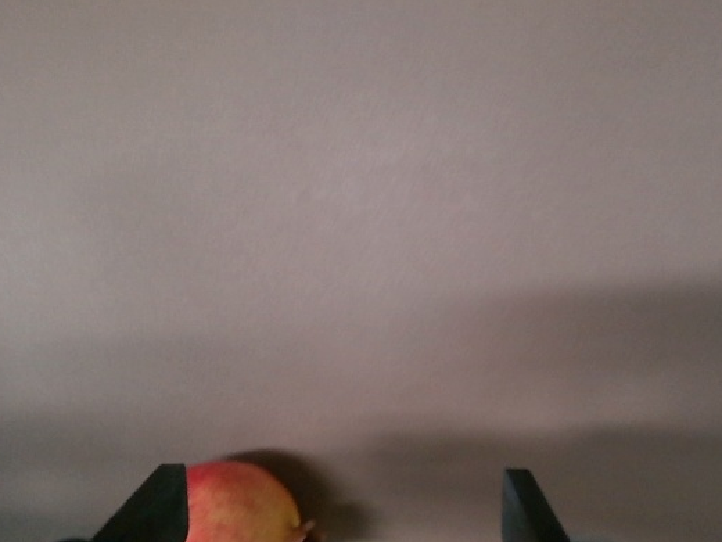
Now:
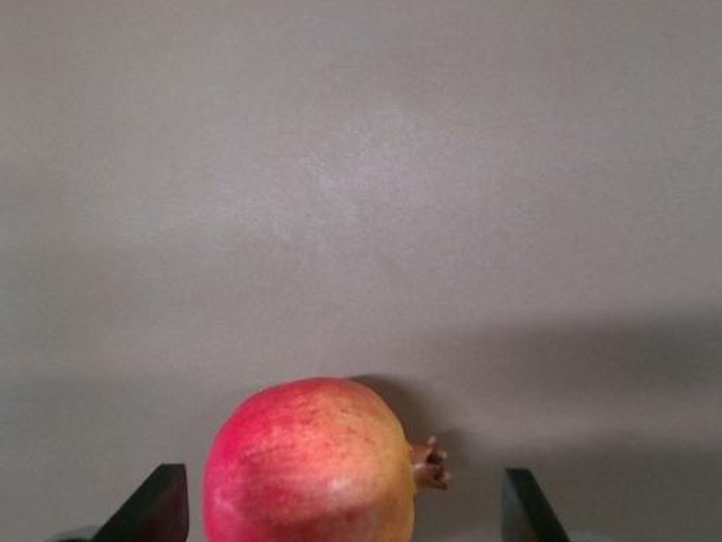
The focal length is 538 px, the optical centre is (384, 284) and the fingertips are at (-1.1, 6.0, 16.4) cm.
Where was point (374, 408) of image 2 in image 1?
[251, 500]
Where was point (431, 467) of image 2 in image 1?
out of view
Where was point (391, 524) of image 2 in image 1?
out of view
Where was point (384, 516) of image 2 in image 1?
out of view
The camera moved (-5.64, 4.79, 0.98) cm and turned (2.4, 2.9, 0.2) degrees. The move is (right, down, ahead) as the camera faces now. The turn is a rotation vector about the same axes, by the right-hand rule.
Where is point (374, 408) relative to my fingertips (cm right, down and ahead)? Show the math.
Match in image 1: (251, 500)
Lens distortion: small
Without the rotation = (251, 500) rotated by (-2.4, -2.9, -0.2) degrees = (220, 530)
Disparity in x = 220 − 374 = -154 px
Pixels from centre = 220 − 384 = -164 px
Depth = (focal length × move right − pixels from centre × move ahead) ÷ disparity = (538 × (-5.64) − (-164) × 0.98) ÷ (-154) = (-3034.32 − (-160.72)) ÷ (-154) = -2873.6 ÷ (-154) = 18.7 cm
Right of the camera = (x − centre x) × depth ÷ focal length = (374 − 384) × 18.7 ÷ 538 = -0.3 cm
Down from the camera = (y − centre y) × depth ÷ focal length = (408 − 284) × 18.7 ÷ 538 = 4.3 cm
Offset = (right, down, depth) − fingertips = (-0.3, 4.3, 18.7) − (-1.1, 6.0, 16.4) = (0.8, -1.7, 2.3) cm
Would the fingertips close on that exact spot? no
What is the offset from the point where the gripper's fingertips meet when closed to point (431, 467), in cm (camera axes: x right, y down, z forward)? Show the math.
Match in image 1: out of view, so can't triangulate
Estimated depth ≈ 21.9 cm
Right of the camera = (x − centre x) × depth ÷ focal length = (431 − 384) × 21.9 ÷ 538 = 1.9 cm
Down from the camera = (y − centre y) × depth ÷ focal length = (467 − 284) × 21.9 ÷ 538 = 7.4 cm
Offset = (right, down, depth) − fingertips = (1.9, 7.4, 21.9) − (-1.1, 6.0, 16.4) = (3.0, 1.4, 5.5) cm
Would the fingertips close on that exact spot? no
